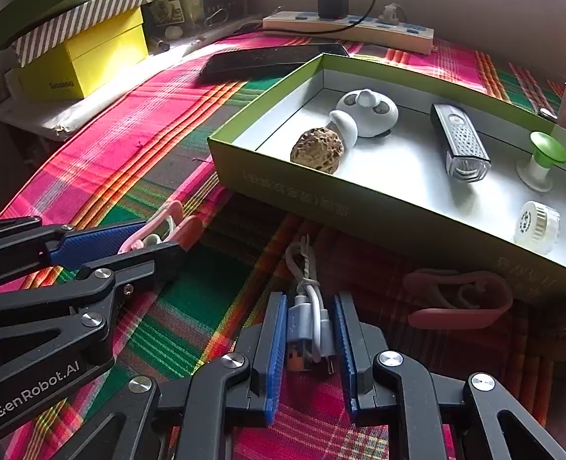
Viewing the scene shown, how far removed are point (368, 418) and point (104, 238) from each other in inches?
5.32

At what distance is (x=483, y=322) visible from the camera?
0.340 ft

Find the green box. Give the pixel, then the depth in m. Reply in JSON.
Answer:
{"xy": [408, 230], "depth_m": 0.123}

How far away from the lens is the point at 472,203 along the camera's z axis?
15.4 centimetres

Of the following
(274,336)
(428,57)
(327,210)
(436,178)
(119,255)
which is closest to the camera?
(274,336)

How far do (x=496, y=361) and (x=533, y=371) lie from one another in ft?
0.076

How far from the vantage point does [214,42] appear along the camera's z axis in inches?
16.21

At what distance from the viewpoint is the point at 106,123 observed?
261mm

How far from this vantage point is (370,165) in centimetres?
17.9

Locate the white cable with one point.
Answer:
(312, 319)

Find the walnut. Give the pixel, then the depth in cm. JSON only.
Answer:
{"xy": [318, 150], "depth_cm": 15.2}

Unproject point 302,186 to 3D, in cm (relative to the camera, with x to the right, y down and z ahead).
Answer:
(0.9, -2.0, 13.8)

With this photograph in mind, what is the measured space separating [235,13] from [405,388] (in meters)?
0.654

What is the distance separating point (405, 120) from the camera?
8.15 inches

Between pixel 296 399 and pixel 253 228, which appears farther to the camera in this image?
pixel 253 228

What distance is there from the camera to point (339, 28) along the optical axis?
1.136 ft

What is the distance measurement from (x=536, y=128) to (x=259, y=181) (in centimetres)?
21.1

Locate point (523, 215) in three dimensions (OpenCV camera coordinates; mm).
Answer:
(133, -7, 130)

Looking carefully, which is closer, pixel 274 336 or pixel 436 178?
pixel 274 336

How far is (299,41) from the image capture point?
36.5cm
